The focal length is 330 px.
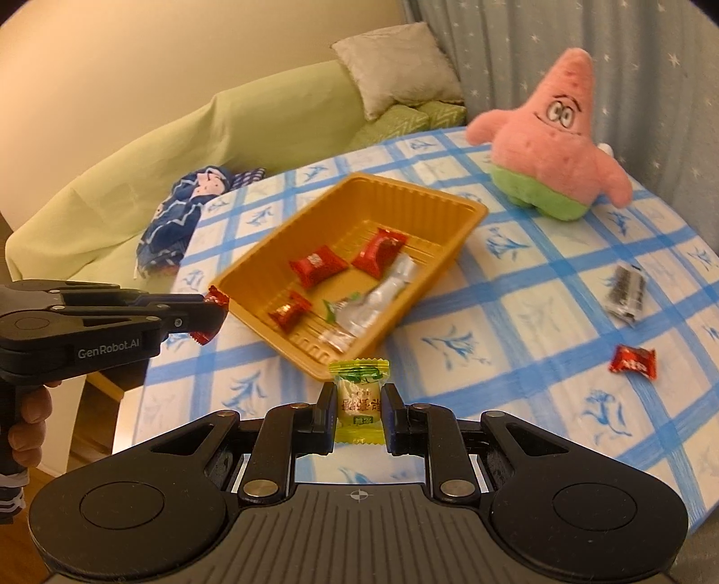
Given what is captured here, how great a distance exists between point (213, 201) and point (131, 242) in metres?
1.193

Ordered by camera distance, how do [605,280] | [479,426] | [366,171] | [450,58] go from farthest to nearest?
[450,58] > [366,171] > [605,280] > [479,426]

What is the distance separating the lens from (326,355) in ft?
1.140

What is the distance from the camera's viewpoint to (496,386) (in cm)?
28.2

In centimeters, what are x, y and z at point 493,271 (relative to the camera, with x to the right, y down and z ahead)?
(15.7, -4.6, 37.1)

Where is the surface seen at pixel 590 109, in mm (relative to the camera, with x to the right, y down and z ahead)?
(299, -259, 298)

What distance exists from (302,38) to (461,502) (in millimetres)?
1679

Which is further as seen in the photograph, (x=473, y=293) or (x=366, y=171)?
(x=366, y=171)

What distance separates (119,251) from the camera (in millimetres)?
1453

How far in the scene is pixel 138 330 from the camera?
13.3 centimetres

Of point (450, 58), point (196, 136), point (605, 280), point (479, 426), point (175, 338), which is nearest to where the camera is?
point (479, 426)

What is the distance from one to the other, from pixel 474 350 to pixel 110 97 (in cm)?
188.1

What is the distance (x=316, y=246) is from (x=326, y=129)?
108.2cm

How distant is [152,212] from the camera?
4.643 ft

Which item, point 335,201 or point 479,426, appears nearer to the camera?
point 479,426

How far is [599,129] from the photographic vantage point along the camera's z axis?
0.518 m

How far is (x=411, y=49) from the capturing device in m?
1.041

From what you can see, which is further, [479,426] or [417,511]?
[479,426]

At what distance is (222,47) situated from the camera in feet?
3.537

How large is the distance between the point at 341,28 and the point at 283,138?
62.0 centimetres

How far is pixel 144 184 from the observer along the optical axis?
1.301 m

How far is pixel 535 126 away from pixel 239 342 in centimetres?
45.5

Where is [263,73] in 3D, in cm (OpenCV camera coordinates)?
(-43.4, -107.8, 120.4)
